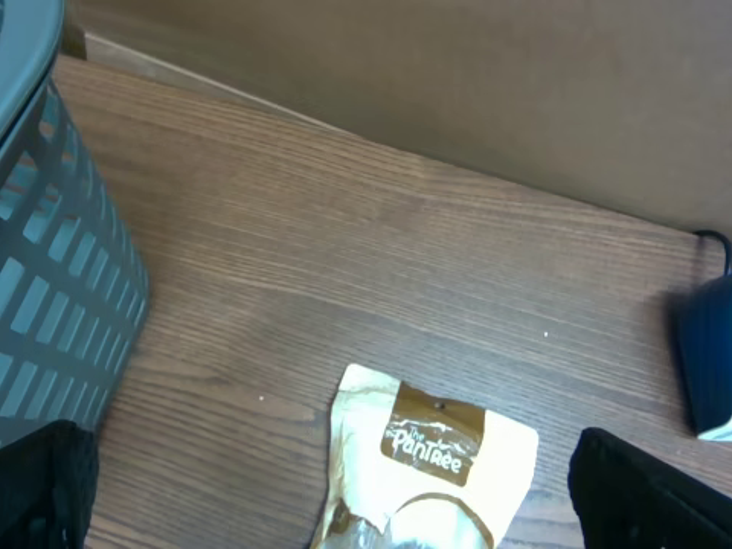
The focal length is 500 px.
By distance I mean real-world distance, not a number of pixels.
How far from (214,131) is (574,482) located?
0.458 meters

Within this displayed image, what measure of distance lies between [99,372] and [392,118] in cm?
33.8

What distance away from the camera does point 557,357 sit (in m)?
0.421

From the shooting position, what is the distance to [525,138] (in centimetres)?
44.3

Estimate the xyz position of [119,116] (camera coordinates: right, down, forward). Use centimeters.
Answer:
(-24.5, -15.7, 47.2)

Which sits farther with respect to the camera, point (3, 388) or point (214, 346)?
point (214, 346)

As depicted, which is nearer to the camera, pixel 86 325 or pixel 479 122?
pixel 86 325

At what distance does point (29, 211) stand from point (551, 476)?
38.4cm

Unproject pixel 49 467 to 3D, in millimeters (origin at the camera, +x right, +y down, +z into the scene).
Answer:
(-53, 33, 79)

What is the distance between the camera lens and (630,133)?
400 millimetres

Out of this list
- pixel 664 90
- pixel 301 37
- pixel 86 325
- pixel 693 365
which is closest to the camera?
pixel 86 325

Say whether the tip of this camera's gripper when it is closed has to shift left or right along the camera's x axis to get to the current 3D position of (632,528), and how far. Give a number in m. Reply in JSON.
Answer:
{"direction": "right", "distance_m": 0.051}

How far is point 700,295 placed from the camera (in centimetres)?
40.3

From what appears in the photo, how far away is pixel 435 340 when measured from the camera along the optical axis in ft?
1.369

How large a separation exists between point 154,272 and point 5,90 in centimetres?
28.7

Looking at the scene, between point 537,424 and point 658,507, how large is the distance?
0.348 m

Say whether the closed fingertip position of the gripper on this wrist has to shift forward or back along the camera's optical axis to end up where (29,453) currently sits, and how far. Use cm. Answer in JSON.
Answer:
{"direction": "back", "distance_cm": 2.0}

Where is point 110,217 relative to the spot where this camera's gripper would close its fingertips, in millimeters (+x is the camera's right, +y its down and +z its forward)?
(-136, -66, 175)

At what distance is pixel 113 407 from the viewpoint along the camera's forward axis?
0.374 metres

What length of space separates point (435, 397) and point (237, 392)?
157mm

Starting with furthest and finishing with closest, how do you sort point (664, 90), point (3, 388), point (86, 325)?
point (664, 90), point (86, 325), point (3, 388)

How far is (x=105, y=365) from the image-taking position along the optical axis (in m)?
0.315

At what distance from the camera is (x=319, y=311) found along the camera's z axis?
0.417 meters

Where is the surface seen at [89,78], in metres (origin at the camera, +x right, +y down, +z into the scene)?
(-0.285, -0.202, 0.486)

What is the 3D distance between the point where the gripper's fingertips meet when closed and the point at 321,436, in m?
0.302

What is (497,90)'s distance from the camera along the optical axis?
1.340 ft

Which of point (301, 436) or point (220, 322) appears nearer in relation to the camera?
point (301, 436)
